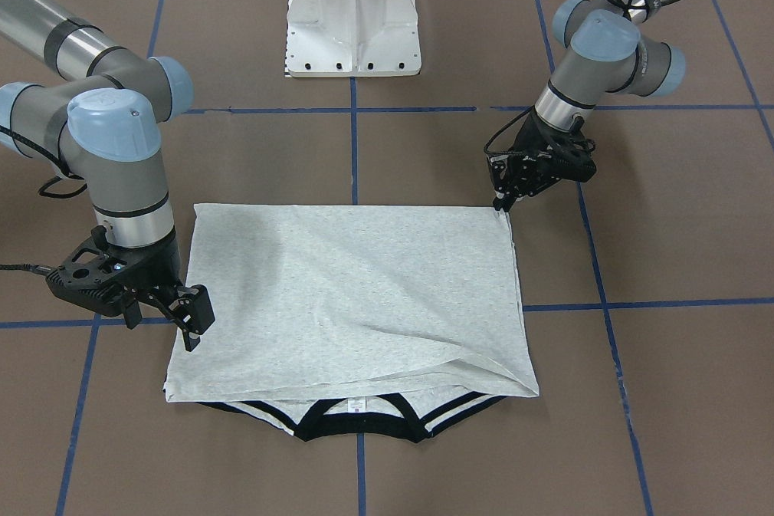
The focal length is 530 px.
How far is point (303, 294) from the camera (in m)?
0.84
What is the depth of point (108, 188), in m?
0.52
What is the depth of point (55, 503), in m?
0.70
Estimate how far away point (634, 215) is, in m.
0.93
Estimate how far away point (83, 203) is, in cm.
89.1
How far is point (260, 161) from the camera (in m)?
0.94
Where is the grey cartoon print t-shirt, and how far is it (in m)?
(331, 321), 0.809 m
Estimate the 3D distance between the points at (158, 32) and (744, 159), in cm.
116.6
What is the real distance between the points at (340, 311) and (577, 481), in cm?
42.0
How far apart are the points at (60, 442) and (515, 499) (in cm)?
63.8
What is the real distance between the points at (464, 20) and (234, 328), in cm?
78.1
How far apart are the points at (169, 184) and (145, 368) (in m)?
0.32
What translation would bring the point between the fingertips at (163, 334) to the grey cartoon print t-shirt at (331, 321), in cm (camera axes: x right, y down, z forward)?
20.9, -0.1, 11.0
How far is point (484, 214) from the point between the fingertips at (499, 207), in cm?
2.9
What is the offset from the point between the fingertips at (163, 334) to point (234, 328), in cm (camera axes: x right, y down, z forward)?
6.1, 0.9, 10.8
